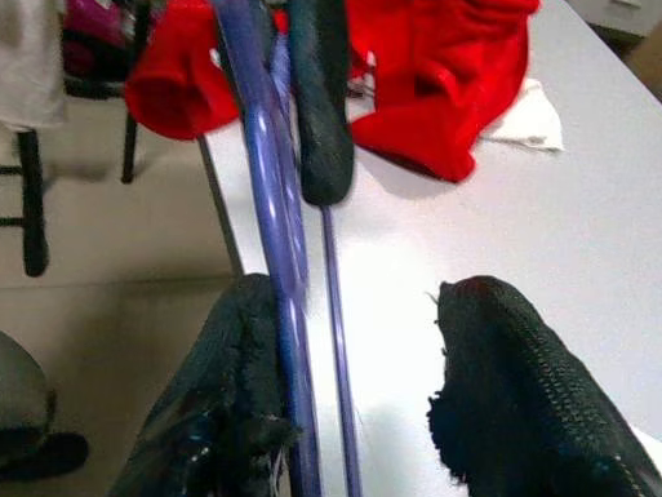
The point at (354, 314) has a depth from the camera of 327mm.
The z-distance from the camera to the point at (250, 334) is 76mm.
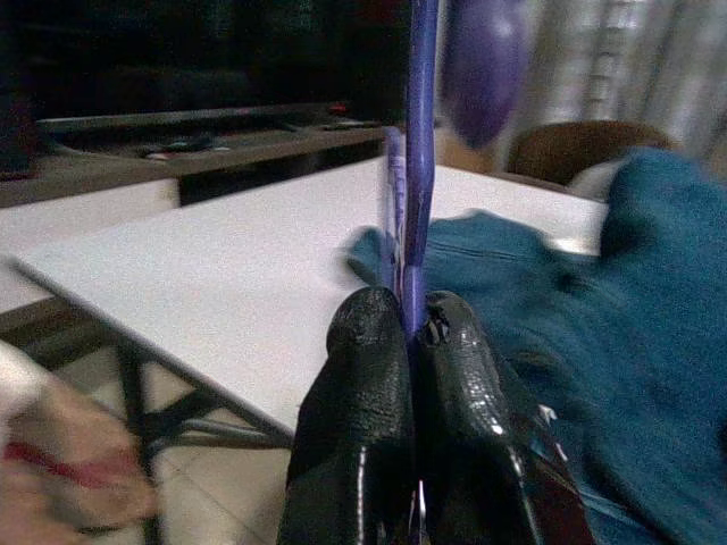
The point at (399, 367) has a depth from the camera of 68mm.
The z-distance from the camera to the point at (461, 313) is 77mm.
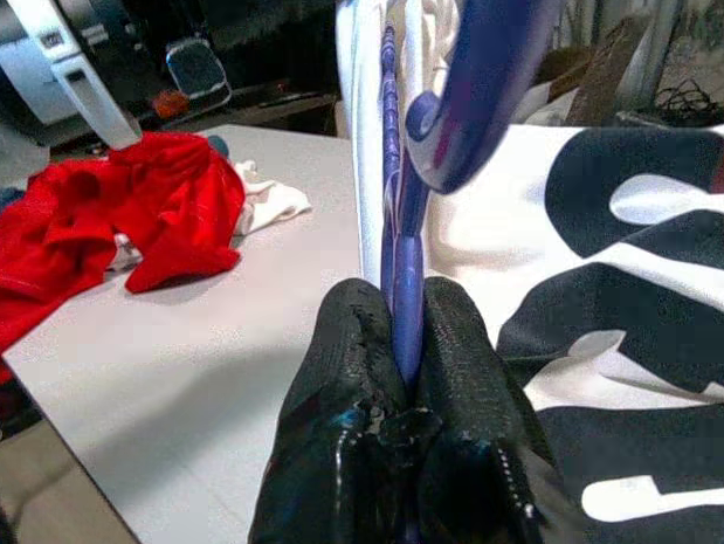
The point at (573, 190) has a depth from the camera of 180mm.
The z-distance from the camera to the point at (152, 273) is 478mm.
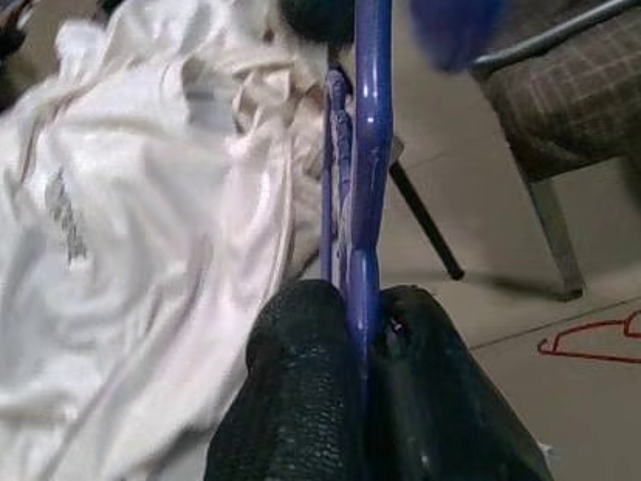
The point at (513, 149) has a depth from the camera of 913mm.
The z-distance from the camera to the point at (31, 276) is 410mm.
